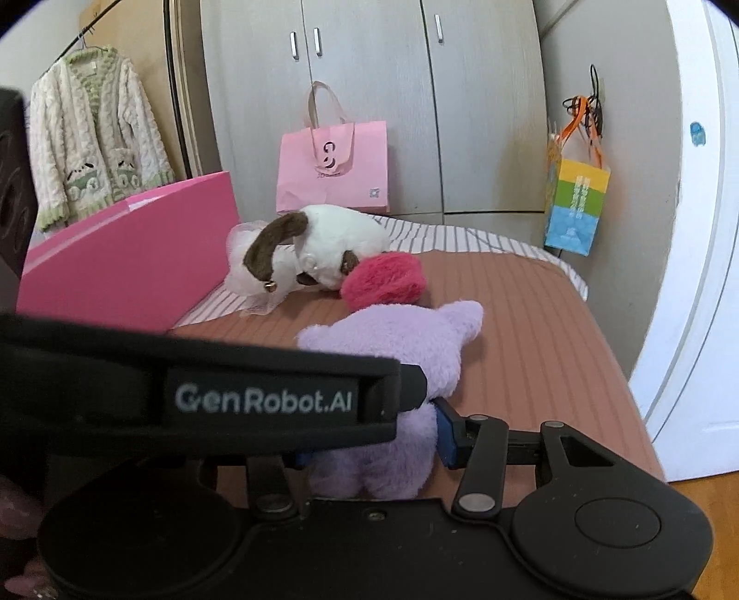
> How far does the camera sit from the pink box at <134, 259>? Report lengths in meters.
around 0.217m
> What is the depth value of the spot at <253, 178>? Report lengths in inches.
around 39.2in
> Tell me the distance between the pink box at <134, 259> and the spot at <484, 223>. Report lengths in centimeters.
around 100.5cm
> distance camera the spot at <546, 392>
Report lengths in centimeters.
around 16.8cm
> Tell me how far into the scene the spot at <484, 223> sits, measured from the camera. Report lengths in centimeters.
around 102.1cm
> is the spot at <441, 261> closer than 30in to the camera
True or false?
true
